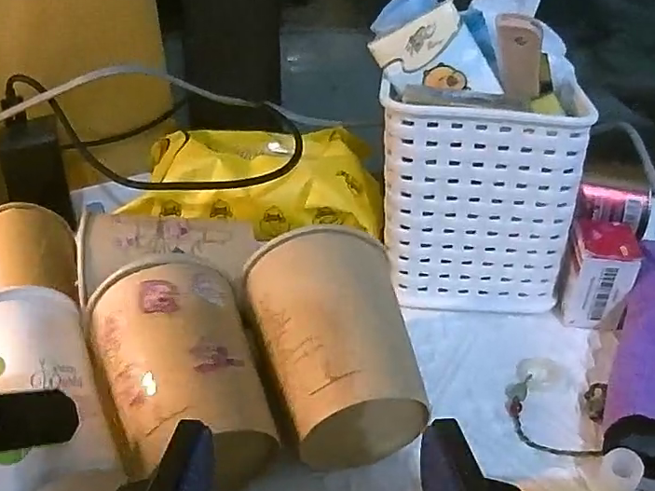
Q: Calculate the distance from the white basket at 481,187 to the cup at 320,293.
A: 9.5 centimetres
Q: The cup at 320,293 less wide than 10 centimetres? Return a boolean.
A: True
Q: How far is the cup at 320,293 from me, looking through this camera?
A: 22.7 centimetres
Q: What depth does the camera see the white basket at 481,187 at?
A: 25.9 centimetres
